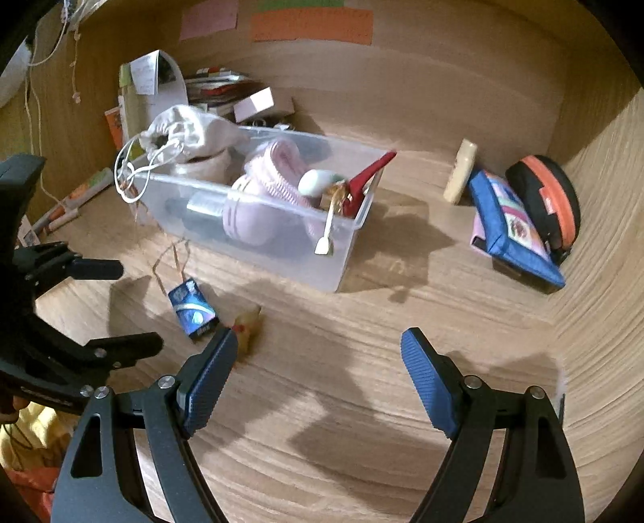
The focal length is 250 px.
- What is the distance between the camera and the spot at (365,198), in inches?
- 7 in
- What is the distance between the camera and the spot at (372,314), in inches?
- 7 in
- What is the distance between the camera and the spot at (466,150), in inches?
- 11 in
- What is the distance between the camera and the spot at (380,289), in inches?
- 8 in
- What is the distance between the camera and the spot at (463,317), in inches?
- 7 in
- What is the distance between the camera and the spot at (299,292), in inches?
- 8 in
